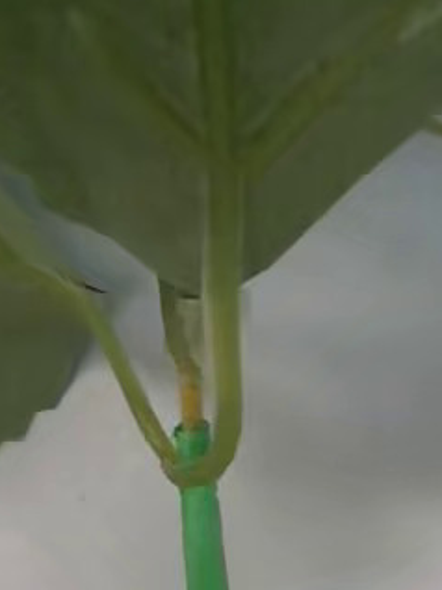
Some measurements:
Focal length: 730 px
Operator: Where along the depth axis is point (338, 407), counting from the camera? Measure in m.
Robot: 0.107 m
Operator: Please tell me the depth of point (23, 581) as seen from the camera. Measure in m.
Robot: 0.108 m
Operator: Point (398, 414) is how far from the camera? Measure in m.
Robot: 0.106 m
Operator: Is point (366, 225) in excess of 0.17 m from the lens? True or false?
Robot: False
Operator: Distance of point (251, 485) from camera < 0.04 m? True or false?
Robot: False
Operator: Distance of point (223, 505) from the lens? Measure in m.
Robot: 0.106 m
